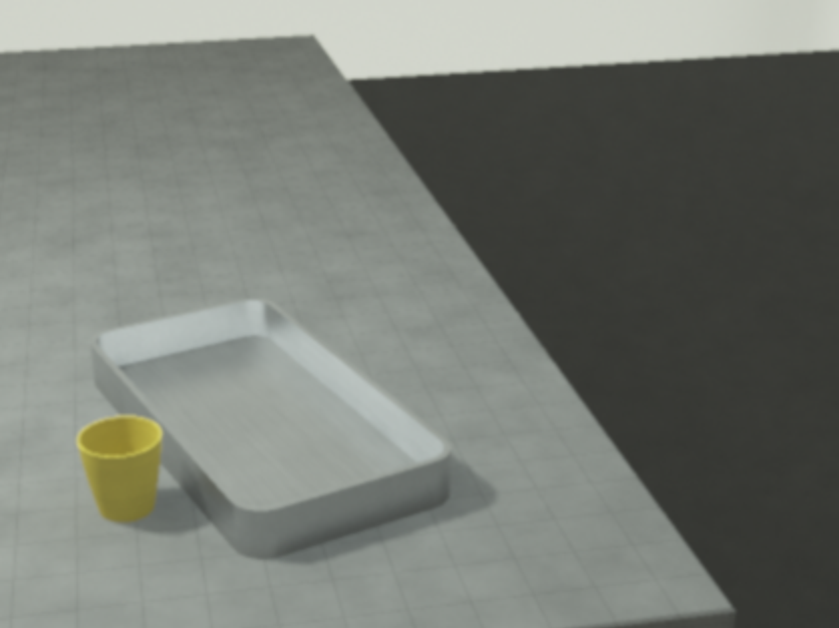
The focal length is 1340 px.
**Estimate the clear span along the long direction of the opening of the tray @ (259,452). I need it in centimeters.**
31 cm

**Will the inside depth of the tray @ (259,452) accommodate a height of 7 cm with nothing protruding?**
no

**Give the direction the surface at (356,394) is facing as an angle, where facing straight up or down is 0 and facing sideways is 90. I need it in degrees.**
89 degrees

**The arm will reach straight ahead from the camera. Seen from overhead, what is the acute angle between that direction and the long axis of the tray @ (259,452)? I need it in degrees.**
32 degrees

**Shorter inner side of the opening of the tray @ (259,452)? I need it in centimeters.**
16 cm

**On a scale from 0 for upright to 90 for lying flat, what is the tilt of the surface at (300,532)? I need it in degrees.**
0 degrees

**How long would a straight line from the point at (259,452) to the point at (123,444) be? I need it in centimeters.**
11 cm

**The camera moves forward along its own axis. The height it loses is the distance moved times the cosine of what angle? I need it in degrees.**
66 degrees

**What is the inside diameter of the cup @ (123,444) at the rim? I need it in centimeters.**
5 cm

